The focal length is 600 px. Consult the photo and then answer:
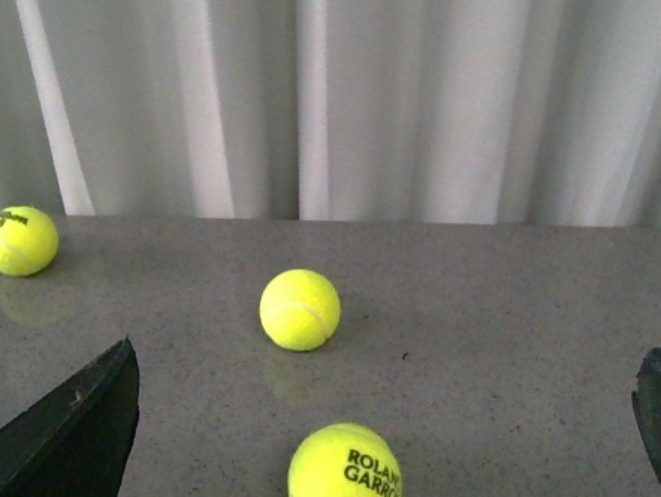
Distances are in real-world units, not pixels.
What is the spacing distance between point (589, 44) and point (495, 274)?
10.40 inches

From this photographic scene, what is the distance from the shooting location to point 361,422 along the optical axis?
0.45 m

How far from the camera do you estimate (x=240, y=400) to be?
463 mm

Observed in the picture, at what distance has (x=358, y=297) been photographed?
1.907 ft

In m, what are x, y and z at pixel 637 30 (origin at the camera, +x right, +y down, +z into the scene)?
(0.309, -0.219, 0.587)

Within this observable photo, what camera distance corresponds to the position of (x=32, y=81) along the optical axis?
0.64 m

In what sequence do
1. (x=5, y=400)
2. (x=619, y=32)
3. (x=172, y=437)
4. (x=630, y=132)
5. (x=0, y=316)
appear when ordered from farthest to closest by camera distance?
(x=630, y=132) → (x=619, y=32) → (x=0, y=316) → (x=5, y=400) → (x=172, y=437)

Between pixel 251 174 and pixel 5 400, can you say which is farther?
pixel 251 174

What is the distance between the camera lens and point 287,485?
0.40m

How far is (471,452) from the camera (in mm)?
425

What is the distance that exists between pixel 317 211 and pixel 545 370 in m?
0.32

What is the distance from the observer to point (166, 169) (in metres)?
0.72

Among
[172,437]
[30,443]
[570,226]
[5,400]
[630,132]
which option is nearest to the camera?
[30,443]

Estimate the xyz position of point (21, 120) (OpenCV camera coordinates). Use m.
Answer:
(-0.356, -0.148, 0.677)

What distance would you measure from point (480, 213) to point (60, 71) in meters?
0.49

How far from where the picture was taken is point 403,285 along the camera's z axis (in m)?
0.60

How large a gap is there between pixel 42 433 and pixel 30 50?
0.61 m

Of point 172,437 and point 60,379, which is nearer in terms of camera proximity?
point 172,437

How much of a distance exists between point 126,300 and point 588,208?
1.744 feet

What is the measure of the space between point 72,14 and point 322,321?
39.4cm

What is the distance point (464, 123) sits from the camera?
0.65 metres

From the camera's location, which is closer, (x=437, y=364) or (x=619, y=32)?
(x=437, y=364)

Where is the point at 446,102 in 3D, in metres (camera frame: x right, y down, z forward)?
(0.126, -0.159, 0.643)
